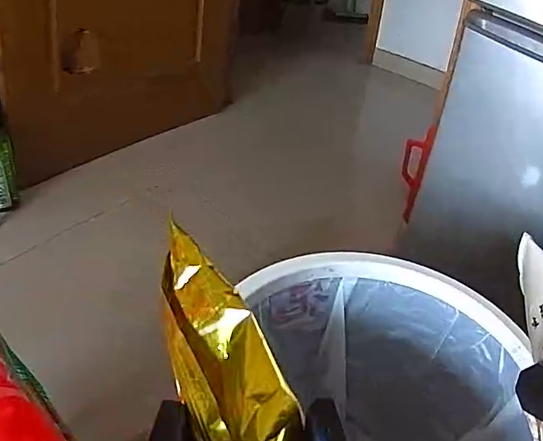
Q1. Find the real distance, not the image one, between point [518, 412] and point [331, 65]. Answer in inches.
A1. 89.3 in

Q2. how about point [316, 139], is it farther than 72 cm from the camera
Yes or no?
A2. yes

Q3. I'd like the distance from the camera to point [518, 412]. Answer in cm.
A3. 29.5 cm

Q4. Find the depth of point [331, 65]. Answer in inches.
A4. 93.7 in

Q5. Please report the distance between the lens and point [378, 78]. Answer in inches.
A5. 91.4 in

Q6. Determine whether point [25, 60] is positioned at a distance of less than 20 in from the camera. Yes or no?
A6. no

